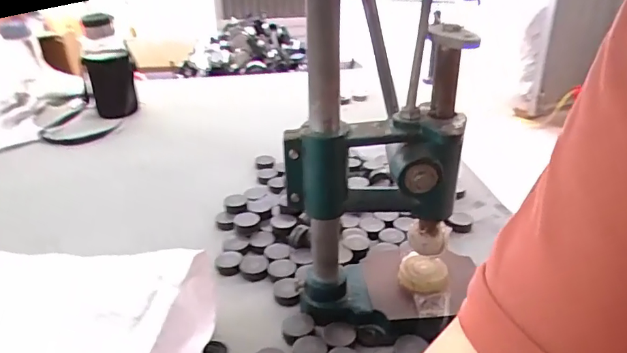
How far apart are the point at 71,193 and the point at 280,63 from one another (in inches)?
36.21

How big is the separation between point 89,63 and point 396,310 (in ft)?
2.76

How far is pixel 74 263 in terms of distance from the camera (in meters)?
0.45

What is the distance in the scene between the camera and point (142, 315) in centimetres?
40.4

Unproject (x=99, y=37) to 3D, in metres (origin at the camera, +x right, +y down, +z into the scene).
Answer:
(-0.439, -0.284, 0.986)

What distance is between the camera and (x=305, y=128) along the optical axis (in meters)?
0.42

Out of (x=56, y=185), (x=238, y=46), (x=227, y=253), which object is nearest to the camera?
(x=227, y=253)

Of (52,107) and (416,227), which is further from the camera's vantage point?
(52,107)

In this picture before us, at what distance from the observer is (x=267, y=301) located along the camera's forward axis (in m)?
0.55

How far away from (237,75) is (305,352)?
3.829ft

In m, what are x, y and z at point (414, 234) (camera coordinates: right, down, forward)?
(0.101, 0.057, 0.480)

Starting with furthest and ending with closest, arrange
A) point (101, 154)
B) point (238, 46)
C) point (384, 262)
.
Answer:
point (238, 46), point (101, 154), point (384, 262)

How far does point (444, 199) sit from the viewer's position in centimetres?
44.8

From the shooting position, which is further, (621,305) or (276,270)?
(276,270)

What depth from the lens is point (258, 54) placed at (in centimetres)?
160.4

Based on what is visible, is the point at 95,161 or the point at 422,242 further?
the point at 95,161

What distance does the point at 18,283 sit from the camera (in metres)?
0.44

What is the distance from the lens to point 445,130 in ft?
1.33

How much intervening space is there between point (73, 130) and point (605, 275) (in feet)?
3.40

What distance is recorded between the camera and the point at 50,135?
978mm

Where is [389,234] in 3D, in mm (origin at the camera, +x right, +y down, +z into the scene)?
(101, 76, 638)

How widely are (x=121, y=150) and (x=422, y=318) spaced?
0.62 m

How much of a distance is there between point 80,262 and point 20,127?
0.68m
